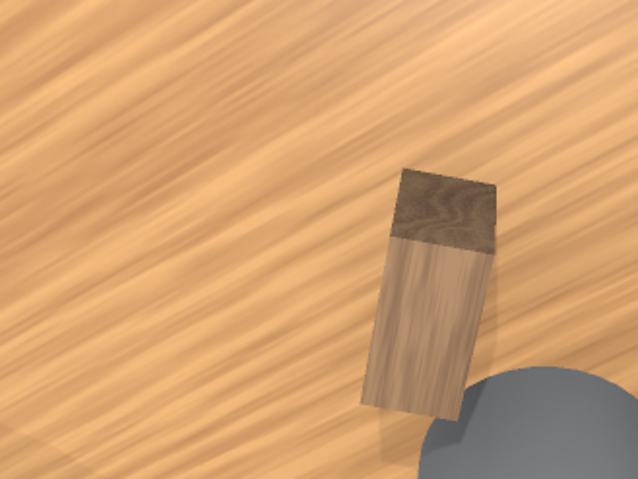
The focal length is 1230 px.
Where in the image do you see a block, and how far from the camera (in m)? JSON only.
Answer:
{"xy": [431, 295], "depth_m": 0.197}

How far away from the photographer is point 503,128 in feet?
0.692

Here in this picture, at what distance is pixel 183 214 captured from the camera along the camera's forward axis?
22.7 centimetres

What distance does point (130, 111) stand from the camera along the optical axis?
219mm

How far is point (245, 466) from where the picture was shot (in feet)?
0.827

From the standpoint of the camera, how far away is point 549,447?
8.24 inches

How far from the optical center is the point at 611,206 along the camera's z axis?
0.704 feet

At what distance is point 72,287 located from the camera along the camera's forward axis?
0.781 feet
